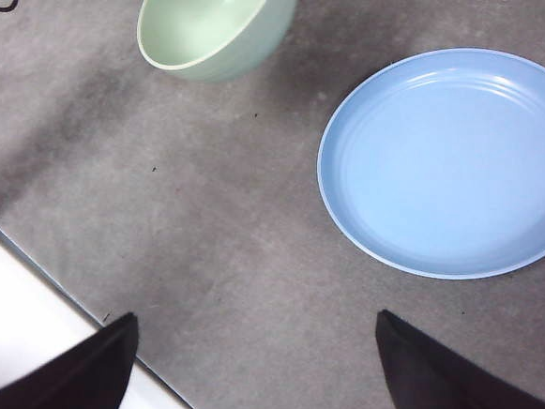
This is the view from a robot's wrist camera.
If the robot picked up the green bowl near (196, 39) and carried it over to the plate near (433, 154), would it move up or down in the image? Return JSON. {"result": "down"}
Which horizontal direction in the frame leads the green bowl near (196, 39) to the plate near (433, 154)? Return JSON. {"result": "right"}
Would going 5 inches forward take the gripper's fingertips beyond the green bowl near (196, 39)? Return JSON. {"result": false}
